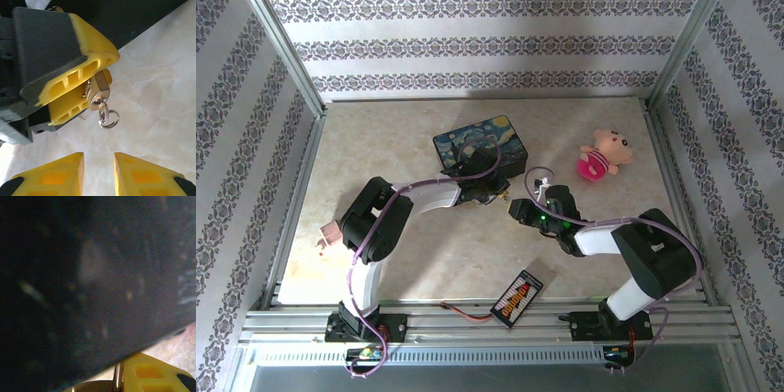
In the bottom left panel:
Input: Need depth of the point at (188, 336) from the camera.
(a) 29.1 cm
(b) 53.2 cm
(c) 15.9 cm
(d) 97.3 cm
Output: (a) 29.1 cm
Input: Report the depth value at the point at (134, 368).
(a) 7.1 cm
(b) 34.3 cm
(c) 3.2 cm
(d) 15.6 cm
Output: (a) 7.1 cm
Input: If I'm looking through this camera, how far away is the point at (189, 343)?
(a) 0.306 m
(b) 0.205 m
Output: (a) 0.306 m
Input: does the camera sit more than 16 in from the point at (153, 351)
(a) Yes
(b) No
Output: (b) No
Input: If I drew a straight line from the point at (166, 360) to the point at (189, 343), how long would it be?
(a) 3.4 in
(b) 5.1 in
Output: (a) 3.4 in
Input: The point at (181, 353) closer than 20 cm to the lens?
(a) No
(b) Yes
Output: (a) No
